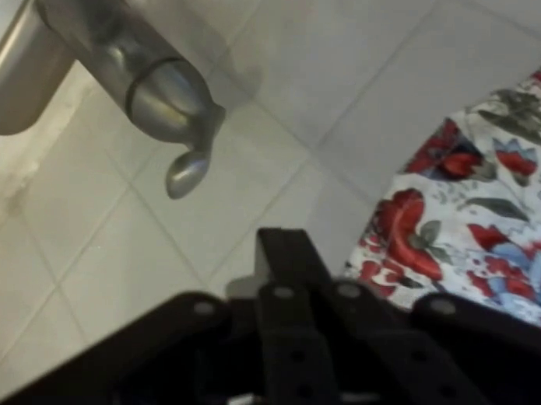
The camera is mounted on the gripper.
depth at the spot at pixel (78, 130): 19 in.
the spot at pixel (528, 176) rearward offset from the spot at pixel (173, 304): 3 in.
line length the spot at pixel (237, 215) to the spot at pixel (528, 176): 8 in.
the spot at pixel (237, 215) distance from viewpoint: 15 in.
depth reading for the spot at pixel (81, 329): 17 in.
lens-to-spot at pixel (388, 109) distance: 13 in.
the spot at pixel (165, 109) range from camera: 13 in.
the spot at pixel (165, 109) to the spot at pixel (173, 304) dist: 9 in.
